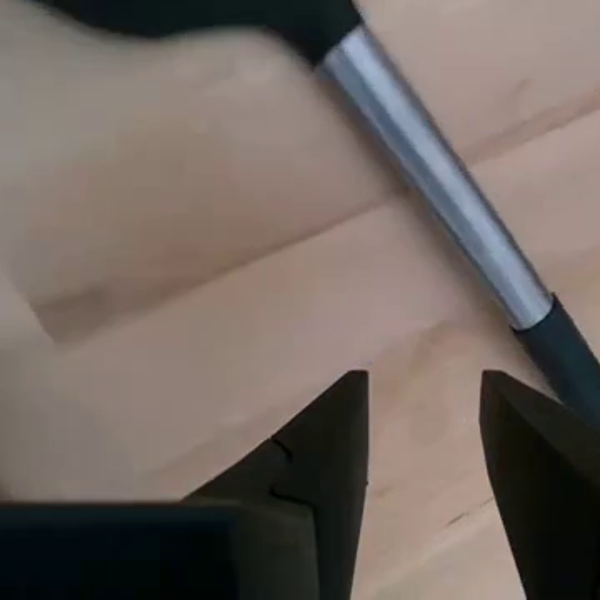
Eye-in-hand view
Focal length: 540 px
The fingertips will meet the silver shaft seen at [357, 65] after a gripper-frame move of 16 mm to the left, 67 mm up and 63 mm forward.
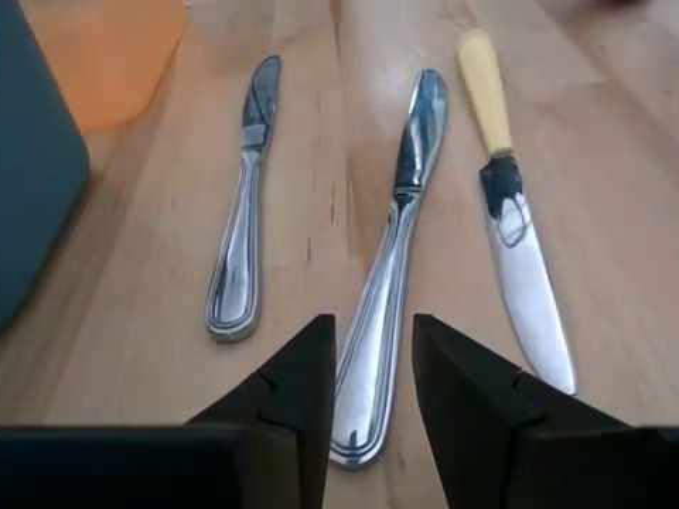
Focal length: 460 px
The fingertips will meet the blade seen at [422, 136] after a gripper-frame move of 31 mm to the right, 36 mm up and 127 mm forward.
